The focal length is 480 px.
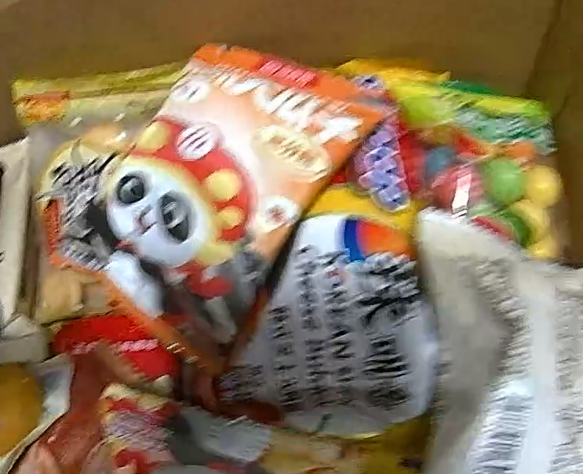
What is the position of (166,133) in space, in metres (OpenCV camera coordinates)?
(-0.039, -0.035, 0.153)

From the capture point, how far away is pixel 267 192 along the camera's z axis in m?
0.153

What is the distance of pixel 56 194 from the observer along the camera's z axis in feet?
0.601

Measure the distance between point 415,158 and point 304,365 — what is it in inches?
3.29

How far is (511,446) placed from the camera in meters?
0.109

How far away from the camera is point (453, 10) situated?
0.169m

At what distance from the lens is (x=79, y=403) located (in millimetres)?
165

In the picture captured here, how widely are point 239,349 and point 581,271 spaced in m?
0.126

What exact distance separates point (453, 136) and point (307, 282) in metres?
0.079

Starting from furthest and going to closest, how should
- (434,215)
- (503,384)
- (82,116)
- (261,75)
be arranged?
(82,116), (261,75), (434,215), (503,384)

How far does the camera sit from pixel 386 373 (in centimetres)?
14.8

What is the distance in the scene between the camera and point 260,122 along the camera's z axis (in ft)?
0.518

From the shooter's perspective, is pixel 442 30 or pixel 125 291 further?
pixel 442 30

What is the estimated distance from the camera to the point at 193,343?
0.147 m

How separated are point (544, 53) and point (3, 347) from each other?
0.870 ft

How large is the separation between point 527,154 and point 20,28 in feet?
0.662

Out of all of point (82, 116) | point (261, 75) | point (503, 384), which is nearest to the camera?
point (503, 384)

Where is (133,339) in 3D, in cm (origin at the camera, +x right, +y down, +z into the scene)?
(-6.3, 4.0, 18.5)

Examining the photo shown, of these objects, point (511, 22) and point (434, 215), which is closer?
point (434, 215)

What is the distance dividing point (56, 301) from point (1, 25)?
12.4 centimetres

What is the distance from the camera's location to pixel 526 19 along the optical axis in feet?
0.544

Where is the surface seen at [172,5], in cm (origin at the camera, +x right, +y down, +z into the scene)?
(-4.1, -9.1, 16.7)

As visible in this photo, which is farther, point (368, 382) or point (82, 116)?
point (82, 116)
